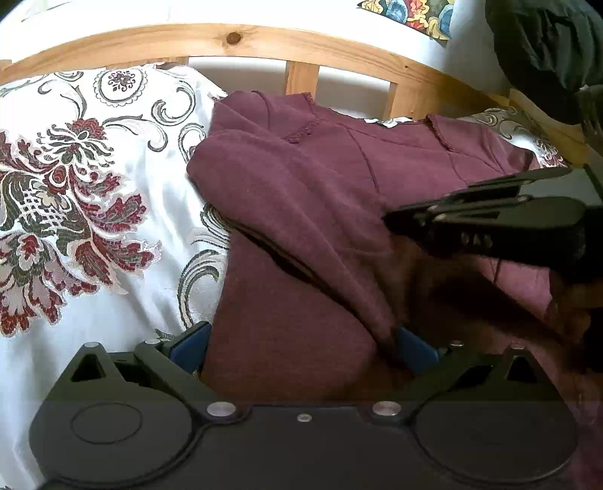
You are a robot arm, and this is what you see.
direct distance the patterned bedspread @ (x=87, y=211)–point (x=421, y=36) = 64.7 centimeters
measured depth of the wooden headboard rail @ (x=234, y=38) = 29.4 centimeters
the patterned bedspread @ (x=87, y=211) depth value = 14.9 centimeters
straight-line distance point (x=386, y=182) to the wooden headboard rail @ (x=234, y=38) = 29.4 centimeters
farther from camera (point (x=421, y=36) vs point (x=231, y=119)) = point (x=421, y=36)
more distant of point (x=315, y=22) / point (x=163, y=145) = point (x=315, y=22)
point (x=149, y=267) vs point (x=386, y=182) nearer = point (x=149, y=267)
